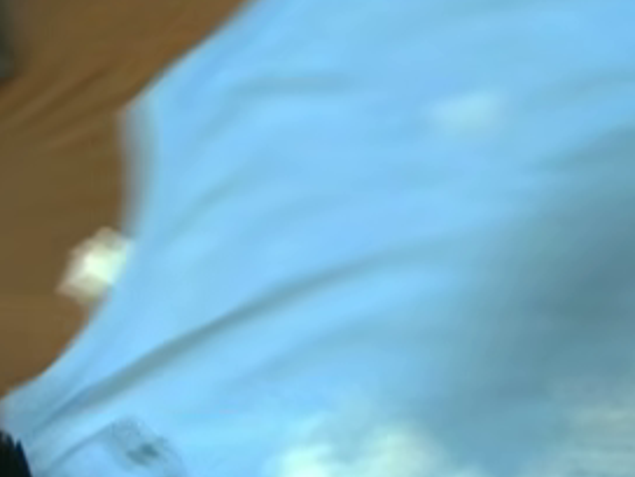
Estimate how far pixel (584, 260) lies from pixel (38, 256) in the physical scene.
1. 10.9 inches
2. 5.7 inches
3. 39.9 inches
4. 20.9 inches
1
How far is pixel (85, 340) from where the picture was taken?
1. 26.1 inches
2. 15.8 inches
2
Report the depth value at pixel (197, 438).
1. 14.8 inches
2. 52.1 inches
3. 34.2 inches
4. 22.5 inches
1
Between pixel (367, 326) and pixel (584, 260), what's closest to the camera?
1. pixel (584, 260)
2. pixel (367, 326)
1
